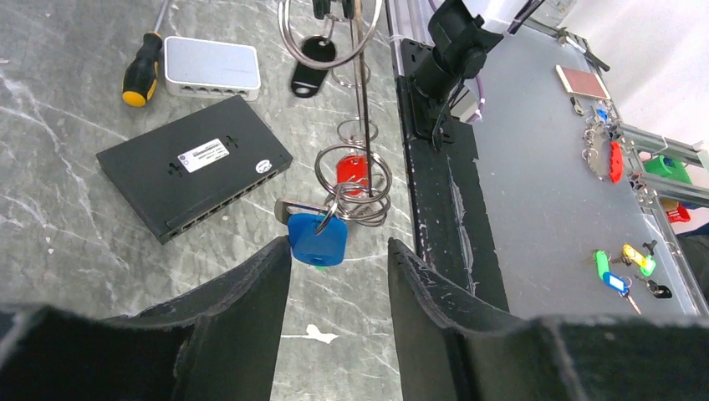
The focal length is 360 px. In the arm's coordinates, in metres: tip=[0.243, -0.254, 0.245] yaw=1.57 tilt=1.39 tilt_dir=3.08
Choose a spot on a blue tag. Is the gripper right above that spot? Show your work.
Blue tag: at (318, 248)
Spot straight below the gripper: (334, 249)
Gap right in the picture ≈ -0.007 m
Gap up in the picture ≈ 0.000 m
Picture right, in the arm's axes = (cos(yaw), sin(yaw)) = (cos(1.57), sin(1.57)) = (0.001, 1.000)
Picture up, in the arm's axes = (-sin(yaw), cos(yaw)) = (-1.000, 0.001)
Move = gap right · picture right + gap up · picture up = -0.007 · (0.001, 1.000) + 0.000 · (-1.000, 0.001) = (0.000, -0.007) m
Goal = tip + move = (0.243, -0.254) + (0.000, -0.007) = (0.243, -0.261) m
Length of the move = √(0.000² + (-0.007)²) = 0.007 m
Lined up (within 0.02 m)? 0.007 < 0.02, so yes
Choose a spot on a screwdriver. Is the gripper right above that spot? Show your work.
Screwdriver: at (141, 71)
Spot straight below the gripper: (334, 249)
Gap right in the picture ≈ -0.162 m
Gap up in the picture ≈ 0.240 m
Picture right, in the arm's axes = (cos(yaw), sin(yaw)) = (cos(1.57), sin(1.57)) = (0.001, 1.000)
Picture up, in the arm's axes = (-sin(yaw), cos(yaw)) = (-1.000, 0.001)
Move = gap right · picture right + gap up · picture up = -0.162 · (0.001, 1.000) + 0.240 · (-1.000, 0.001) = (-0.240, -0.162) m
Goal = tip + move = (0.243, -0.254) + (-0.240, -0.162) = (0.003, -0.416) m
Length of the move = √((-0.240)² + (-0.162)²) = 0.290 m
Lined up (within 0.02 m)? 0.290 ≥ 0.02, so no
